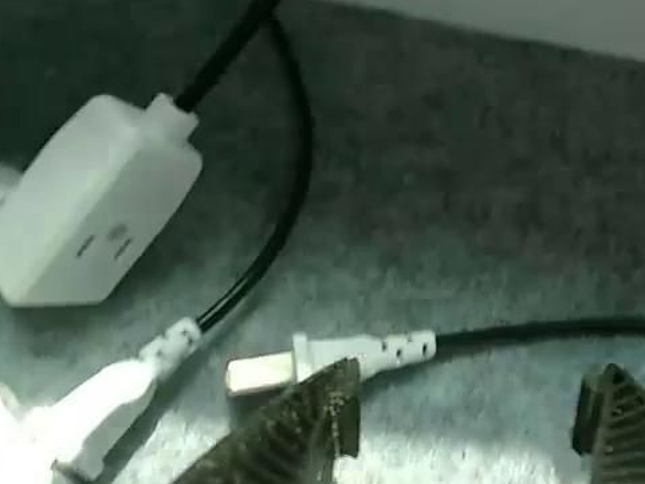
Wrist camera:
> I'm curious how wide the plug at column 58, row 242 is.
I'd put it at 3.3 centimeters.
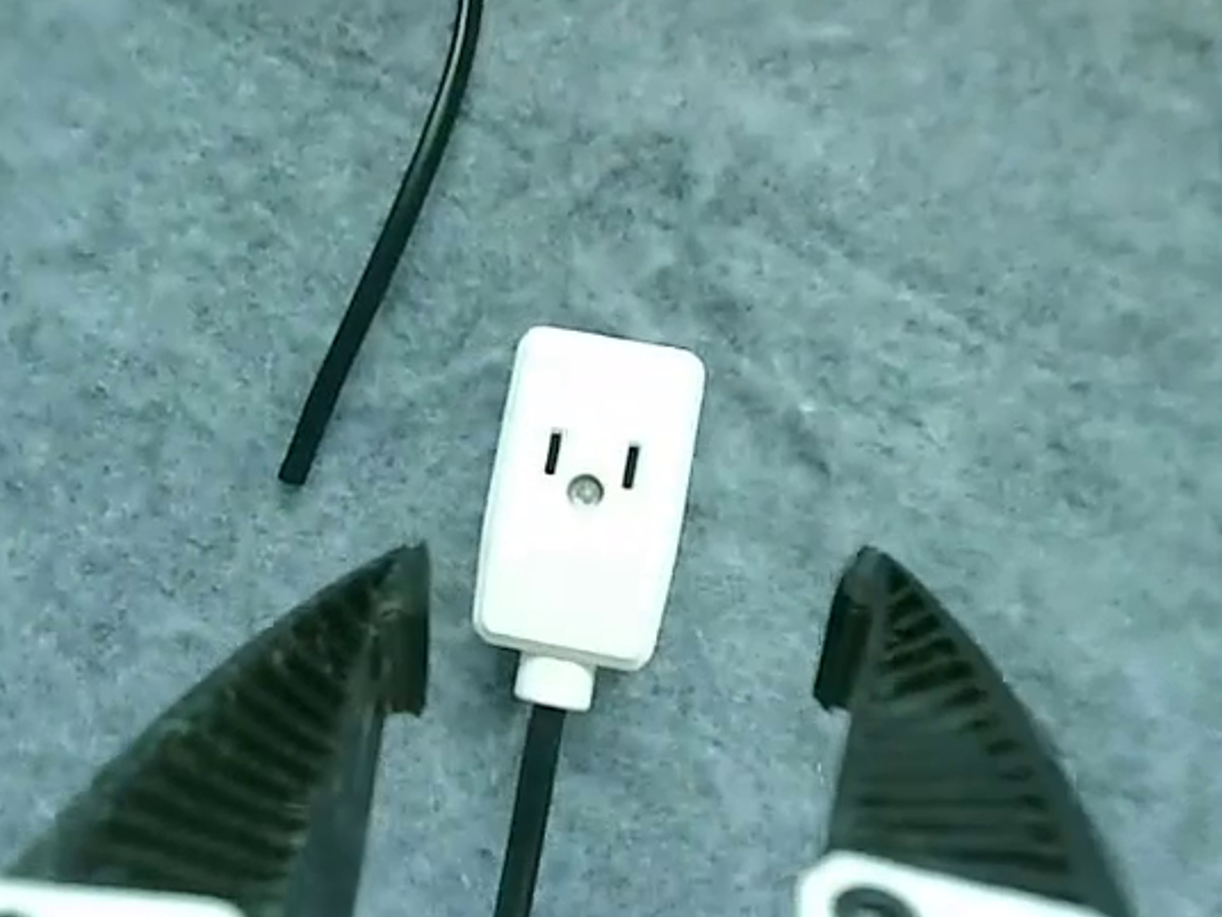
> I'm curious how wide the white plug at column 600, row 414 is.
I'd put it at 3.0 centimeters.
